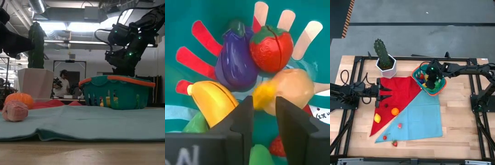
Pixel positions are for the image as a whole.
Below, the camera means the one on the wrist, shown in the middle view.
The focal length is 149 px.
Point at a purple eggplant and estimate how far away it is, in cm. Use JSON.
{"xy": [236, 62], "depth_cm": 15.0}
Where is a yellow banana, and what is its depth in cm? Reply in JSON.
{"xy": [213, 101], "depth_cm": 13.7}
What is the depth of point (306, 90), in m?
0.137
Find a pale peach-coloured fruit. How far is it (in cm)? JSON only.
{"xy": [293, 89], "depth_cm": 13.6}
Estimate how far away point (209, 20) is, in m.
0.136
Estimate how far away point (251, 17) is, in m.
0.154
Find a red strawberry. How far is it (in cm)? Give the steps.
Position in the image: (272, 46)
Edge pixels: (264, 71), (275, 28)
Size in the image = sqrt((275 - 264)^2 + (71 - 28)^2) = 44 px
Real size ≈ 4.4 cm
Distance from the camera = focal length * real size / size in the image = 149 * 4.4 / 44 = 14.9 cm
